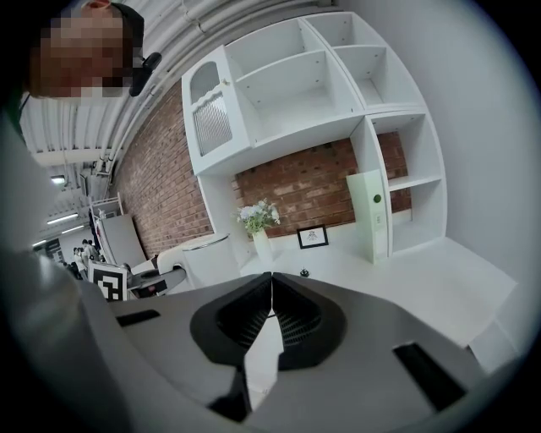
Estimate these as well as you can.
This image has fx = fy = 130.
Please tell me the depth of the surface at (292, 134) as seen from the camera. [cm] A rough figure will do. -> 41 cm
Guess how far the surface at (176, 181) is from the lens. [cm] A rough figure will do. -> 103 cm
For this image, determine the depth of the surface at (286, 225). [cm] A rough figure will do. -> 80 cm
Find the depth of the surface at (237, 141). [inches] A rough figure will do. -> 17 in
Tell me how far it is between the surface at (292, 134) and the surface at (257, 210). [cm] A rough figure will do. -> 32 cm
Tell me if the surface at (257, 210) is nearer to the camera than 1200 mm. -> yes
